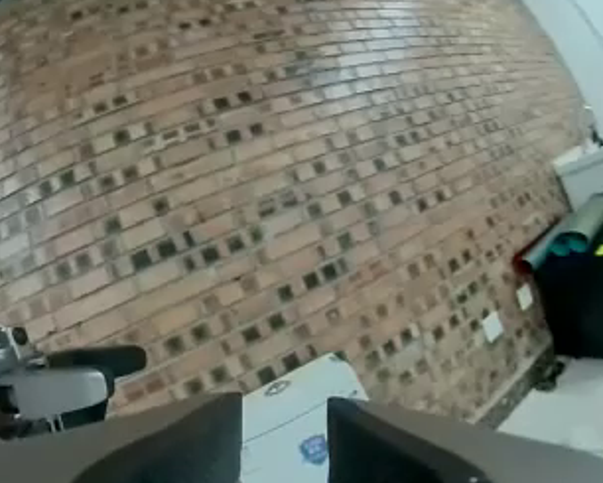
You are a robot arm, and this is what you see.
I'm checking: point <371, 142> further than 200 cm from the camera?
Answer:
nope
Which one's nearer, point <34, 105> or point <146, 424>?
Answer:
point <146, 424>
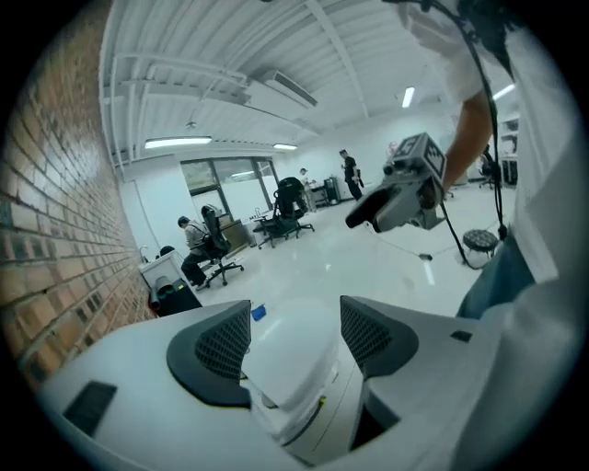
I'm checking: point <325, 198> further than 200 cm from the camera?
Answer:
yep
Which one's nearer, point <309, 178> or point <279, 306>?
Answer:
point <279, 306>
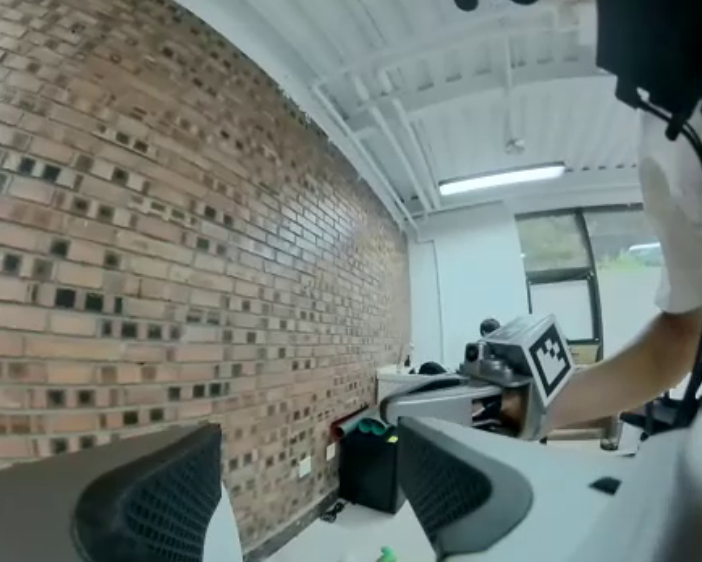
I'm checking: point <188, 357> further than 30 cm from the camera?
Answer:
yep
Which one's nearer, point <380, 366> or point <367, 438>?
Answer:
point <367, 438>
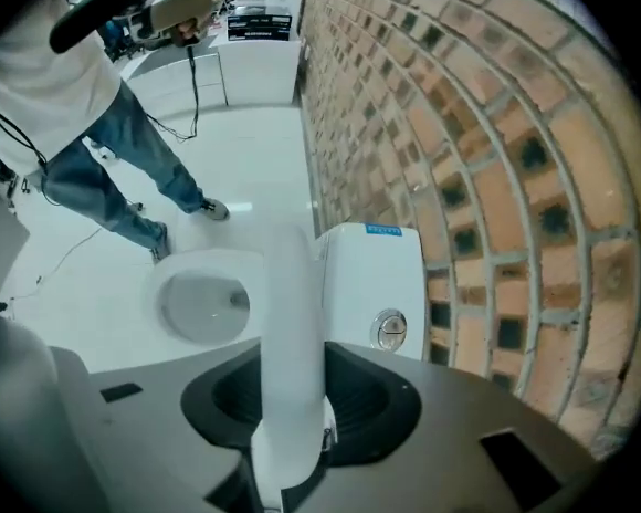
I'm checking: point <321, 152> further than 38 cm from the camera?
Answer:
yep
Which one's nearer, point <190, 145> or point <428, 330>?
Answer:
point <428, 330>
